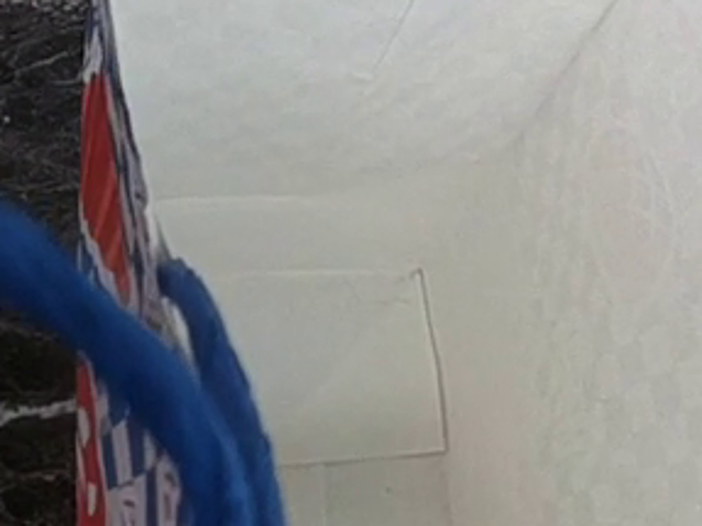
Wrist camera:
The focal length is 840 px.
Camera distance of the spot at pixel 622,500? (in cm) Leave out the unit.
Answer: 23.9
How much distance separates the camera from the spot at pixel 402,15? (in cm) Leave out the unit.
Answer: 21.4
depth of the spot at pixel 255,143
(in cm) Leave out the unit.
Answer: 26.0
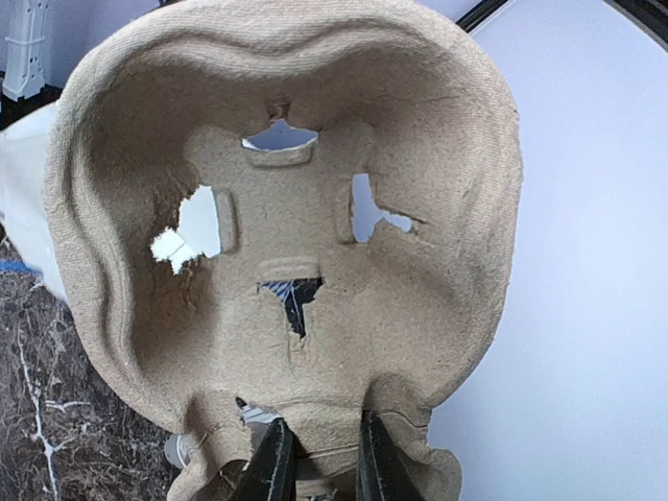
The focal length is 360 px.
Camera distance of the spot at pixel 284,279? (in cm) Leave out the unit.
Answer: 11.1
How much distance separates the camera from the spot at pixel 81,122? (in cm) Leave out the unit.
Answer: 5.7
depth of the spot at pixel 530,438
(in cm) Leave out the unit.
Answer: 47.5
